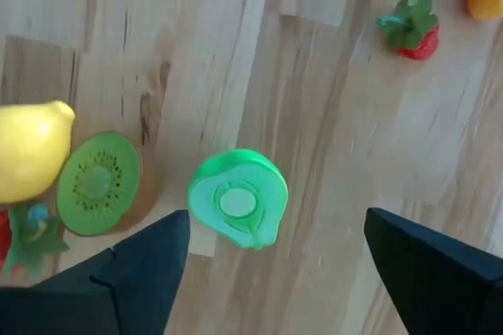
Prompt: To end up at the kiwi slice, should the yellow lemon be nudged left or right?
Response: Right

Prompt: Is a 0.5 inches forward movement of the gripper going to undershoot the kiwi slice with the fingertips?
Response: Yes

